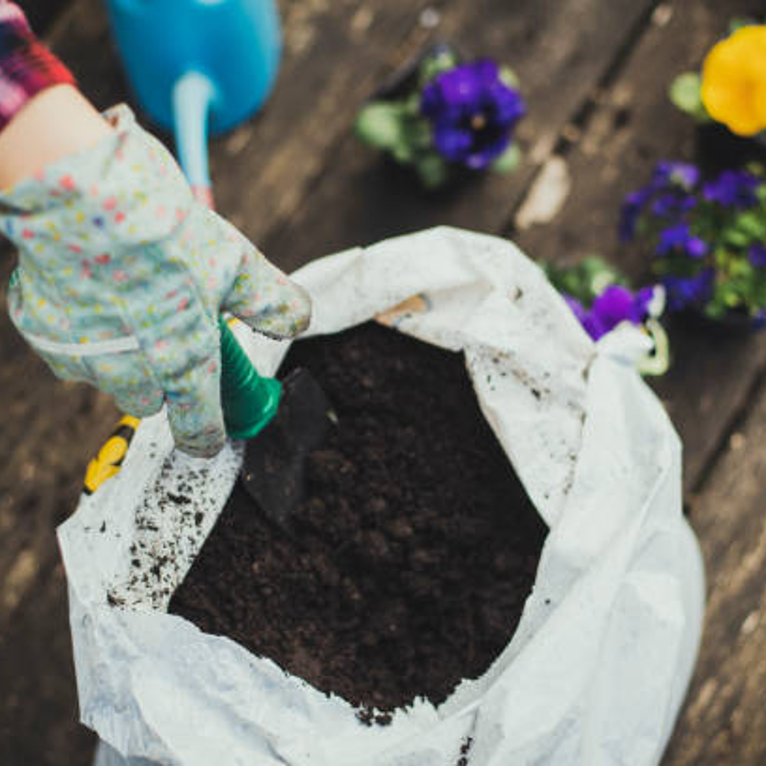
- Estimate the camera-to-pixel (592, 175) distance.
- Pixel (592, 175) sits about 85.9 centimeters away.
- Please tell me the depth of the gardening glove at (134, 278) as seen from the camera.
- Approximately 48.8 centimeters.
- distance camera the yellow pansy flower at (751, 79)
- 73.9 centimeters from the camera.
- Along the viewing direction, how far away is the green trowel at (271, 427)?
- It's about 67.5 centimeters away.
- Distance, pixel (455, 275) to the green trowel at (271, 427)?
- 15.2 centimeters or so.
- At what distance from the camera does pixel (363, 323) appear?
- Depth: 70.7 centimeters.
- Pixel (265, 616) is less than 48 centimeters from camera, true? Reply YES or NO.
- NO
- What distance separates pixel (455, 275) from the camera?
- 68.4 centimeters.
